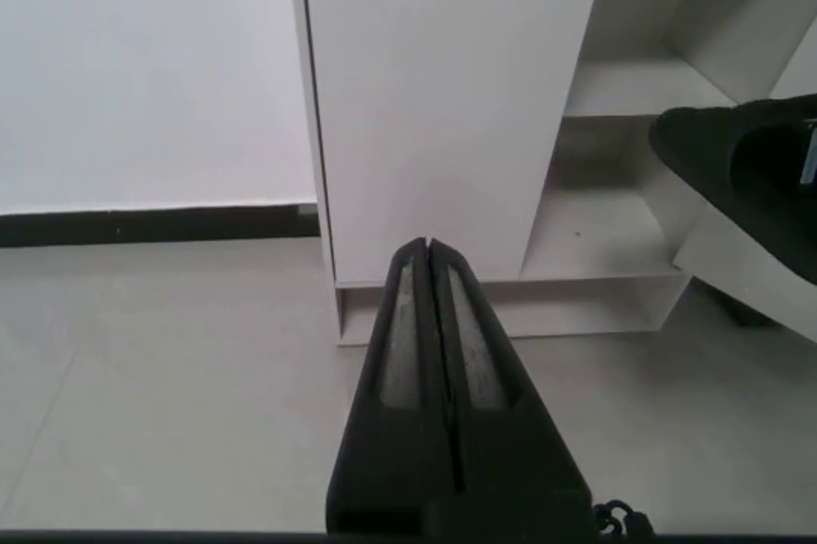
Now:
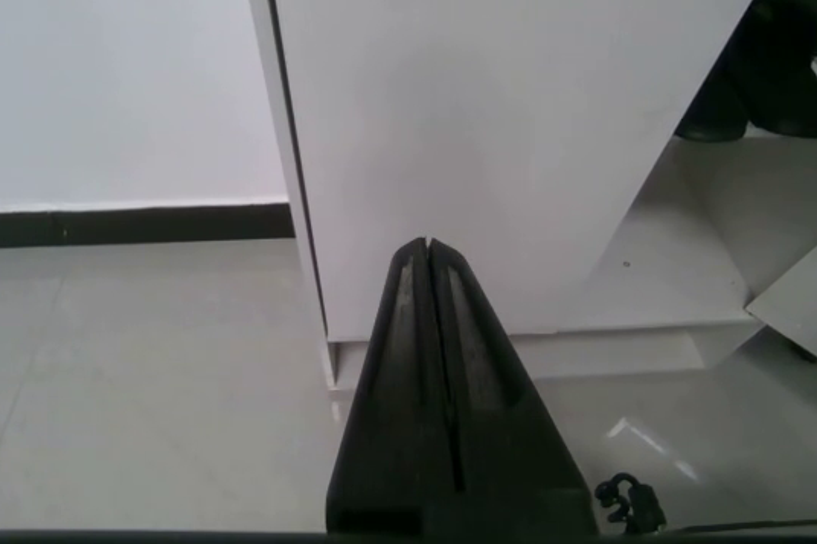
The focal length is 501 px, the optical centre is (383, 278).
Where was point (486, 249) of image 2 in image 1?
[458, 195]
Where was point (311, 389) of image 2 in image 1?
[323, 348]
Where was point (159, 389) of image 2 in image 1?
[195, 348]
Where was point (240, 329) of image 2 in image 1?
[263, 304]
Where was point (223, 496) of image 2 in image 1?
[249, 427]
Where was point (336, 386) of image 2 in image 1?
[343, 340]
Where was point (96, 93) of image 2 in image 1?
[161, 110]
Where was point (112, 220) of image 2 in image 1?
[158, 219]
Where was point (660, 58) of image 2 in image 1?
[557, 41]
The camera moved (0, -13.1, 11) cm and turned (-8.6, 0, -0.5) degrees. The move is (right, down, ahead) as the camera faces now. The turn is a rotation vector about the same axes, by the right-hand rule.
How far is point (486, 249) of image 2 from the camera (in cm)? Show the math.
In image 1: (458, 195)
Lens distortion: small
Without the rotation = (458, 195) rotated by (8.6, 0, 0.5) degrees = (462, 116)
Shift in y = 116 − 249 = -133 px
Pixels from centre = 116 − 278 = -162 px
Depth = (focal length × move down − pixels from centre × move ahead) ÷ shift = (501 × (-13.1) − (-162) × 11) ÷ (-133) = (-6563.1 − (-1782)) ÷ (-133) = -4781.1 ÷ (-133) = 35.9 cm
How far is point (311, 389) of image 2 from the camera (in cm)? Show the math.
In image 1: (323, 348)
Lens distortion: small
Without the rotation = (323, 348) rotated by (8.6, 0, 0.5) degrees = (323, 272)
Shift in y = 272 − 389 = -117 px
Pixels from centre = 272 − 278 = -6 px
Depth = (focal length × move down − pixels from centre × move ahead) ÷ shift = (501 × (-13.1) − (-6) × 11) ÷ (-117) = (-6563.1 − (-66)) ÷ (-117) = -6497.1 ÷ (-117) = 55.5 cm
